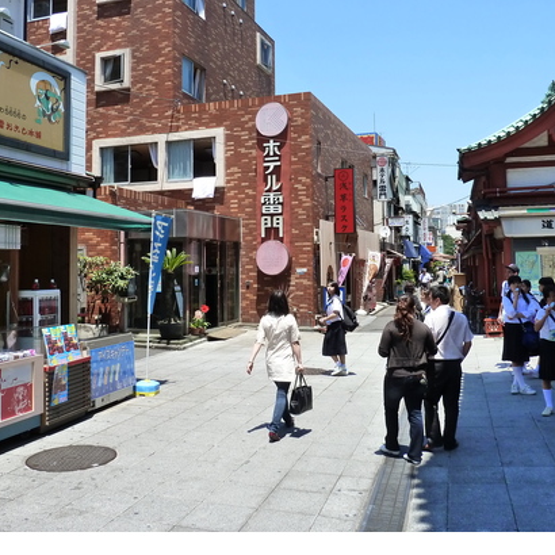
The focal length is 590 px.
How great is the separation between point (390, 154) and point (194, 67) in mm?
21274

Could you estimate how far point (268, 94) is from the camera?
3028 centimetres

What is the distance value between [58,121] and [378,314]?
60.6ft

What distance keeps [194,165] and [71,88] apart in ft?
36.1

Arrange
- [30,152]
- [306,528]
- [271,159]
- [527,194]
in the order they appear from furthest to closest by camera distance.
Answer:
1. [271,159]
2. [527,194]
3. [30,152]
4. [306,528]

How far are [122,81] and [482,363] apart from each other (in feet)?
51.5

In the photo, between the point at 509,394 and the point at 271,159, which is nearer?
the point at 509,394

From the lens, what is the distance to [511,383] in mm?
10222

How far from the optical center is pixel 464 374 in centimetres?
1120

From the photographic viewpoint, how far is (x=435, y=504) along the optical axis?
5422 millimetres

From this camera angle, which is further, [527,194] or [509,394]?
[527,194]

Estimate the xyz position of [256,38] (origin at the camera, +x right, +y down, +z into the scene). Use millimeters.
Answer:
(-1027, -11669, 28106)

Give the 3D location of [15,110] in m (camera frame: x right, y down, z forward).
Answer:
(-3.94, -2.51, 8.72)

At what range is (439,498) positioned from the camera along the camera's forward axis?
5.53 m

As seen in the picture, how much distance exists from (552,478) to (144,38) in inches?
767

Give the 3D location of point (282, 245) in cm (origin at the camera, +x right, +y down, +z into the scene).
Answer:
(15, -104, 1923)

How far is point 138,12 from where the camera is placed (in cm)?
2056

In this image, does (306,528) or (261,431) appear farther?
(261,431)

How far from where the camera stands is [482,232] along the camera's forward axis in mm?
16743

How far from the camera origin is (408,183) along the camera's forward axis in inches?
2142

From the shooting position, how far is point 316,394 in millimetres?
10135

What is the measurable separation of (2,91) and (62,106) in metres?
1.46

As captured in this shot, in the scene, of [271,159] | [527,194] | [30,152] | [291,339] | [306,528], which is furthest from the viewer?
[271,159]
